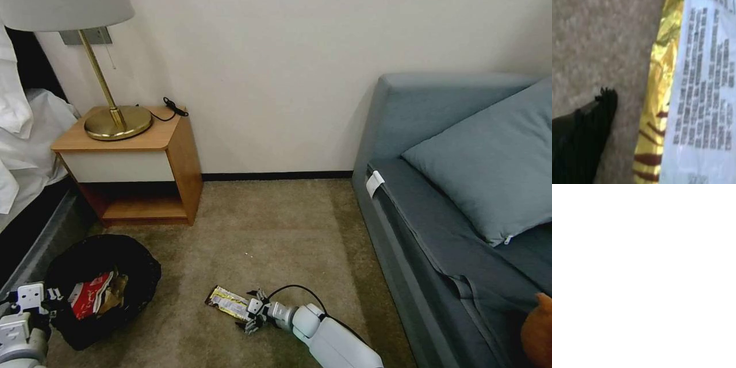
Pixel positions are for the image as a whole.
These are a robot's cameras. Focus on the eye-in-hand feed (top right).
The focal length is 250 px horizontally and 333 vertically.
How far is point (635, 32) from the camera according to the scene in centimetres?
14.0

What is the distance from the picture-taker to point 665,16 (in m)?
0.131

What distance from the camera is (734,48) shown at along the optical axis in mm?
119

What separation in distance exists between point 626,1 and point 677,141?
74 mm

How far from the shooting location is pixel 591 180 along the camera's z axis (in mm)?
103

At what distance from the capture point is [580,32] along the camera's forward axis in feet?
0.455

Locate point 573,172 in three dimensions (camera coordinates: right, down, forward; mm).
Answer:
(-23, 21, 91)

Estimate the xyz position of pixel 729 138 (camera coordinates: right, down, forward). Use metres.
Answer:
(0.037, 0.015, 0.101)

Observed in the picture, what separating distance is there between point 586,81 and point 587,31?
2.3cm

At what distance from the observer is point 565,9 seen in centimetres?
14.4

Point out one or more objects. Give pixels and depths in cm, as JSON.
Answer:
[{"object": "wrapper", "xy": [721, 118], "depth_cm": 10.5}]

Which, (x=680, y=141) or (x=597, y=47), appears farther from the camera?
(x=597, y=47)

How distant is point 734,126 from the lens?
0.338 ft

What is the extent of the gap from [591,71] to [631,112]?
26mm

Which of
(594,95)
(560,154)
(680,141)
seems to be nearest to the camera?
(560,154)

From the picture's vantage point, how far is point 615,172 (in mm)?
111

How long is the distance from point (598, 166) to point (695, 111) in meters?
0.046

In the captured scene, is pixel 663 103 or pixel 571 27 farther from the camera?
pixel 571 27
